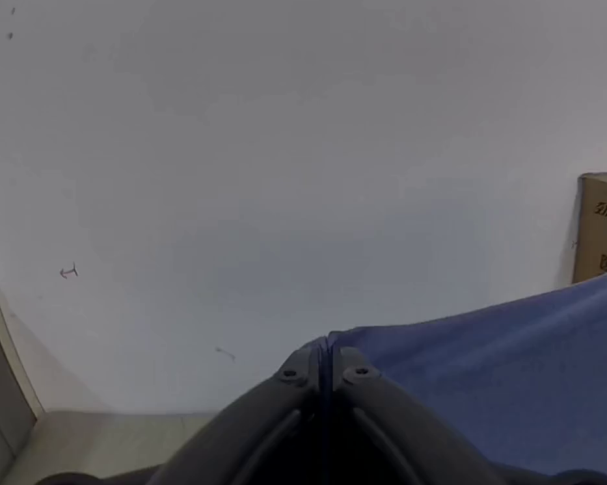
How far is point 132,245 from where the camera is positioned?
2.386 ft

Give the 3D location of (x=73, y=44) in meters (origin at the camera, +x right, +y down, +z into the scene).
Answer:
(-0.484, -0.391, 0.594)

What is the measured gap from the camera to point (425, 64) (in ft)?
2.180

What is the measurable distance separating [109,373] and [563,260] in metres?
1.204

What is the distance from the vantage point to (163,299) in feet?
2.516

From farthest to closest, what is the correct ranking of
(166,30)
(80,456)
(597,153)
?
(597,153)
(80,456)
(166,30)

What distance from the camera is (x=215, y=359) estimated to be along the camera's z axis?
0.819 meters

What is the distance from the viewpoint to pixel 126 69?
0.623m

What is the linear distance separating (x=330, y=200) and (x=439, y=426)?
2.222 feet

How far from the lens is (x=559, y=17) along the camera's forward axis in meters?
0.642

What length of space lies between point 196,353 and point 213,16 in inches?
28.35

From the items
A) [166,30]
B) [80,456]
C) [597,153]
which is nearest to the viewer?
[166,30]

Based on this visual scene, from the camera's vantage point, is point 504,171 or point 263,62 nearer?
point 263,62

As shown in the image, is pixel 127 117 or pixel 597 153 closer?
pixel 127 117

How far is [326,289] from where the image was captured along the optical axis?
2.587 feet

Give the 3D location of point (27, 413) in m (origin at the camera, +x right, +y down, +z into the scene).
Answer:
(-0.729, 0.473, 0.748)

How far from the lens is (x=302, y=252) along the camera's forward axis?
0.760 m

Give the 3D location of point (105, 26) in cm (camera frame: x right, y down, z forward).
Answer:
(-40.9, -42.2, 59.1)

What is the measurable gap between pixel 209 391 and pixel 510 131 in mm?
931

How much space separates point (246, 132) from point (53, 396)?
0.883 metres

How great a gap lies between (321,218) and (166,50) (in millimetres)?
456

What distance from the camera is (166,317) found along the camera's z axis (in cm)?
78.0

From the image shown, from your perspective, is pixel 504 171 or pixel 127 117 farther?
pixel 504 171
